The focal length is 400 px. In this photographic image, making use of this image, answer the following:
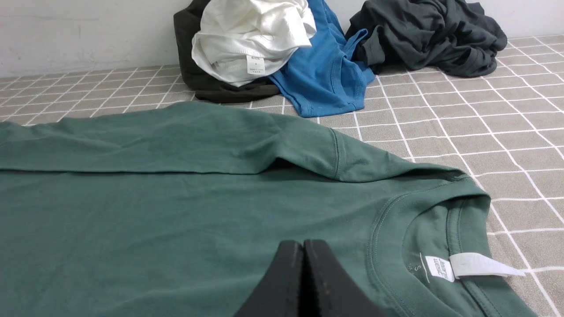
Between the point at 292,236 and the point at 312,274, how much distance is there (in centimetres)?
25.5

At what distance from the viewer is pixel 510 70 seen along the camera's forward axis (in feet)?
1.961

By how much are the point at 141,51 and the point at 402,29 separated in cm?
48.5

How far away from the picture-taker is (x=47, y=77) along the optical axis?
2.537ft

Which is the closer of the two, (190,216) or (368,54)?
(190,216)

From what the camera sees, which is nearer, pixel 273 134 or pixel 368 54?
pixel 273 134

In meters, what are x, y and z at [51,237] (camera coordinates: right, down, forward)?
(-0.222, 0.066, 0.374)

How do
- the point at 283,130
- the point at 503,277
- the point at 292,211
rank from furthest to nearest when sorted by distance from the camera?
the point at 283,130
the point at 292,211
the point at 503,277

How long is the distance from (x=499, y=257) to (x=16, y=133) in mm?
588

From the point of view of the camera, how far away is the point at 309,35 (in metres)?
0.602

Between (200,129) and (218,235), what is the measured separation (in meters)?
0.173

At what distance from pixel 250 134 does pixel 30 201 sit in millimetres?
245

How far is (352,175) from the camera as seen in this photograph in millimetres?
406

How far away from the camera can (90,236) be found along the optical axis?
14.54 inches

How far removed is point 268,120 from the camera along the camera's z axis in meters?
0.478

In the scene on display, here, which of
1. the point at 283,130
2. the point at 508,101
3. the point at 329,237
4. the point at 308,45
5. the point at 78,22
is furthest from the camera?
the point at 78,22

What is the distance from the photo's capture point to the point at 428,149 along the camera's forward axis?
437 millimetres

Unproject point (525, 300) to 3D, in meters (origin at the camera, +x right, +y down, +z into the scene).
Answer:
(0.160, 0.092, 0.273)

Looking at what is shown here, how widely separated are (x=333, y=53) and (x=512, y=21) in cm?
35.5

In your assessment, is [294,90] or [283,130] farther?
[294,90]

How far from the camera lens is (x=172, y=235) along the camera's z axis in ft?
1.187

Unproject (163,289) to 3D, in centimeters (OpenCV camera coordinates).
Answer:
(-9.9, 9.6, 31.1)

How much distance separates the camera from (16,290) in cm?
32.3
